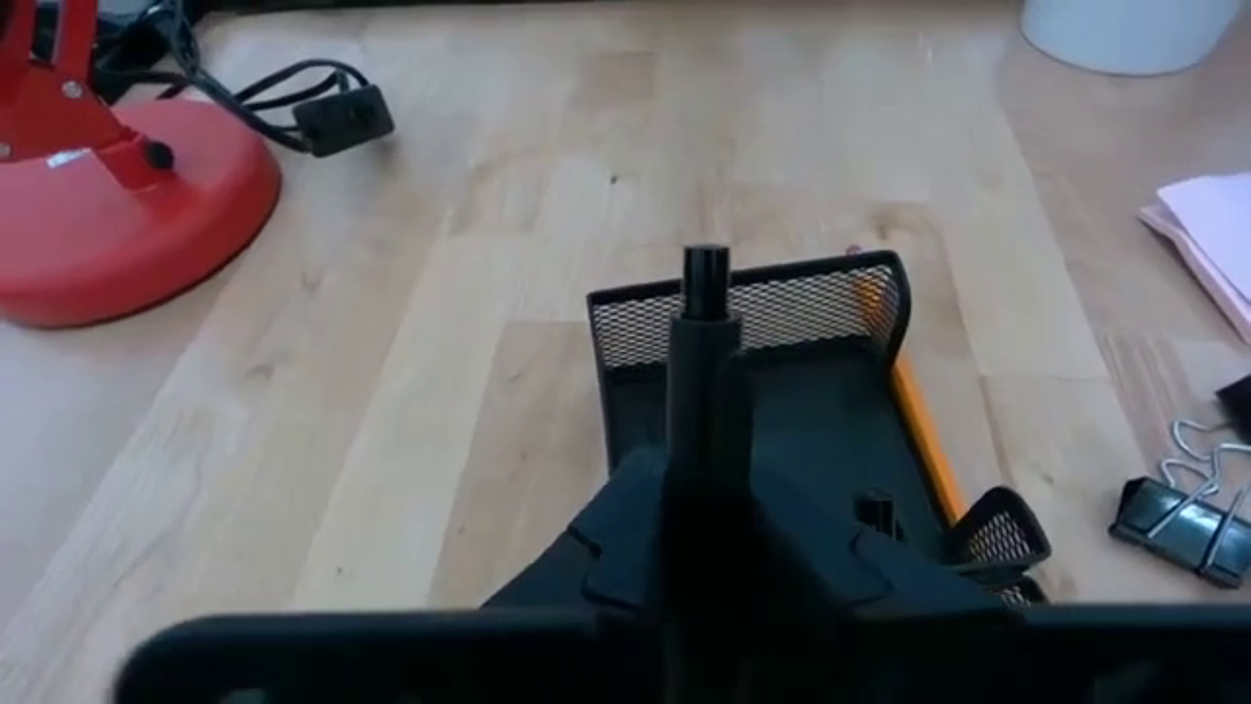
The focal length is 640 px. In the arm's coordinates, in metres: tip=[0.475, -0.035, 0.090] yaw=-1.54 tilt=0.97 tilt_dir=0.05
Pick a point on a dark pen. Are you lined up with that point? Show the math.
Dark pen: at (698, 372)
Spot straight below the gripper: (689, 469)
Error right in the picture ≈ 0.000 m
Error up in the picture ≈ -0.001 m
Picture right, in the arm's axes = (cos(yaw), sin(yaw)) = (cos(-1.54), sin(-1.54)) = (0.031, -1.000)
Picture up, in the arm's axes = (-sin(yaw), cos(yaw)) = (1.000, 0.031)
Move = error right · picture right + error up · picture up = 0.000 · (0.031, -1.000) + (-0.001) · (1.000, 0.031) = (-0.001, 0.000) m
New position = tip + move = (0.475, -0.035) + (-0.001, 0.000) = (0.474, -0.035) m
Length of the move = √((-0.001)² + 0.000²) = 0.001 m
Lined up (within 0.02 m)? 0.001 < 0.02, so yes
